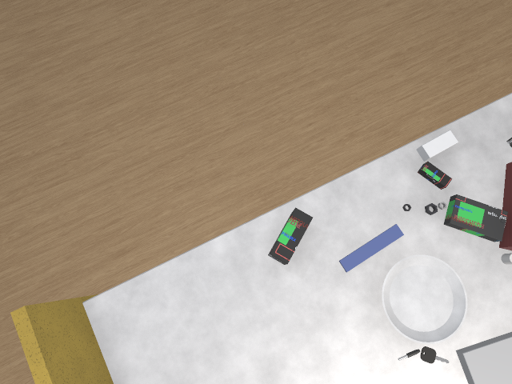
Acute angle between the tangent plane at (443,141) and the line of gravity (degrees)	90 degrees
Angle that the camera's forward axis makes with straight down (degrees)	12 degrees
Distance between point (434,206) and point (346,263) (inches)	8.1 inches
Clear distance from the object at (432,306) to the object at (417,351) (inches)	0.7 inches
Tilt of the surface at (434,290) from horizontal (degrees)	0 degrees
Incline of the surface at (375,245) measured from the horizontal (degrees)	0 degrees
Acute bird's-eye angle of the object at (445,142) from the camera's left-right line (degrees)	29 degrees
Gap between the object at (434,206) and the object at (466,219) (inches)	0.8 inches
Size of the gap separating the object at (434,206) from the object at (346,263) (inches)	2.5 inches
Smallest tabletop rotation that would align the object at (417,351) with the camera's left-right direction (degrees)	21 degrees
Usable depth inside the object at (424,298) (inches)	0.5 inches
